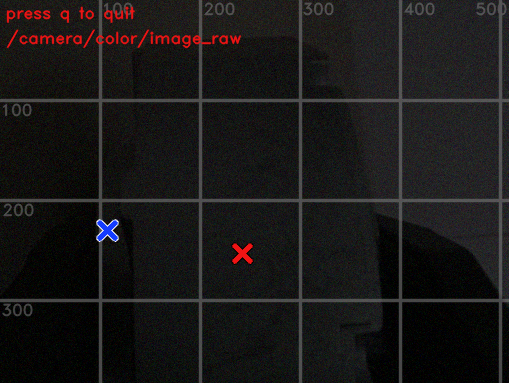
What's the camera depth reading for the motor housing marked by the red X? 7.2 centimetres
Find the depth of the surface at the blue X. 7.9 centimetres
